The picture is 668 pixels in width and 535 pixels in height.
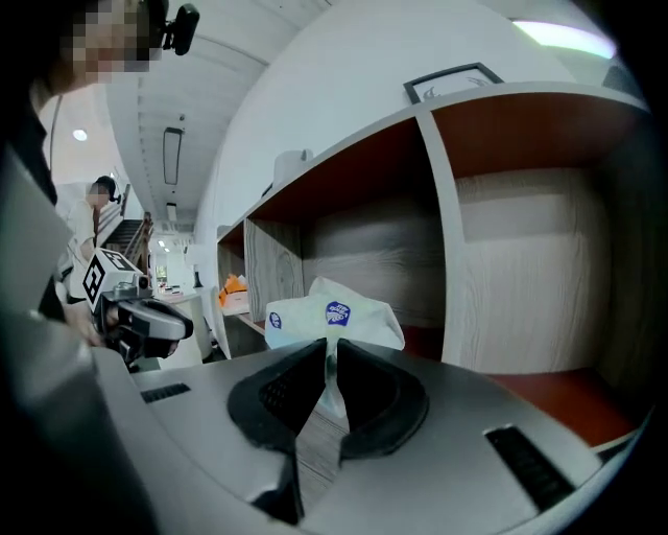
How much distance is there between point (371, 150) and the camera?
0.415ft

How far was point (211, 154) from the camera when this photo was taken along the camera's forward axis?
1.615 m

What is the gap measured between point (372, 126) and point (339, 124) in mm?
263

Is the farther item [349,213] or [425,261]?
[349,213]

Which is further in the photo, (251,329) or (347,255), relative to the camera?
(251,329)

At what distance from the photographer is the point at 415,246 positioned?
210 millimetres

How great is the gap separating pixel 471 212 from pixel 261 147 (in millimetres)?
748

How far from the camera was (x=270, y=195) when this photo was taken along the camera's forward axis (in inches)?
8.19

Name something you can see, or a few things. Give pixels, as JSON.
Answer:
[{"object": "pack", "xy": [332, 315]}]

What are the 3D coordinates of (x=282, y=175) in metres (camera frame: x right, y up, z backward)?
(-0.091, 0.156, -0.245)

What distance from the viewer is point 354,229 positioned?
0.277 meters

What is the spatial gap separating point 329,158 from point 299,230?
249 mm

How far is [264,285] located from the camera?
0.298 meters

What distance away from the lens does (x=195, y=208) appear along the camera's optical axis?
2.934m

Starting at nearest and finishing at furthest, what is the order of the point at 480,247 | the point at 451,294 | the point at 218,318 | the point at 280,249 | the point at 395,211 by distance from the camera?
the point at 451,294
the point at 480,247
the point at 395,211
the point at 280,249
the point at 218,318

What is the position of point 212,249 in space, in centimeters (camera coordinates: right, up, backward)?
(-110.3, 14.5, -121.2)

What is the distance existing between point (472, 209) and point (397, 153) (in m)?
0.124

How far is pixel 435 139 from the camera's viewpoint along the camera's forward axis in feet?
0.250
